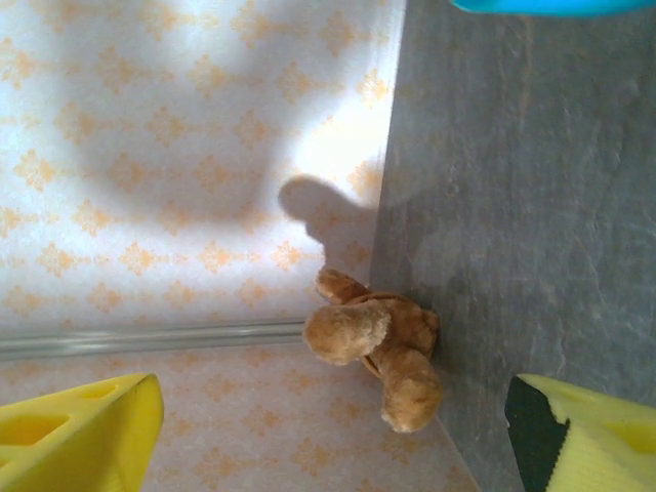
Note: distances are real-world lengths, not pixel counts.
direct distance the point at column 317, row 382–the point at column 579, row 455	25 inches
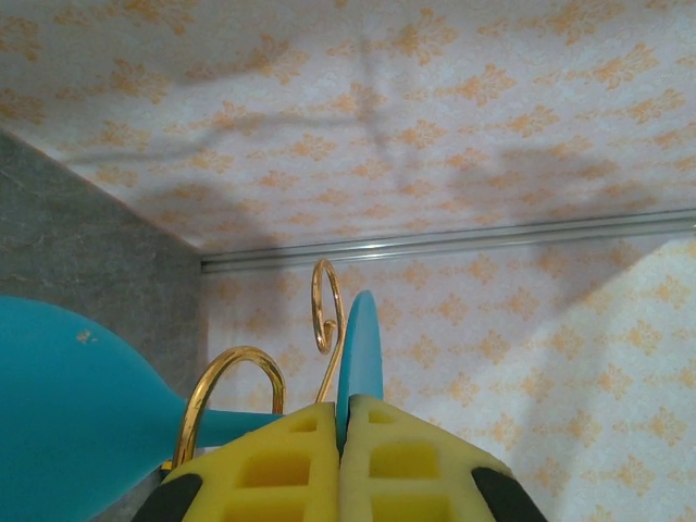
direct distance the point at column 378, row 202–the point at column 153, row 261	14 inches
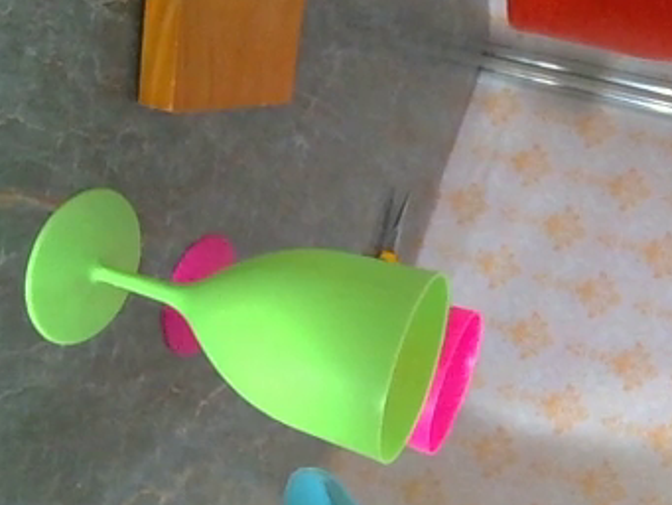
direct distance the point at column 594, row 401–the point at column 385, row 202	13 inches
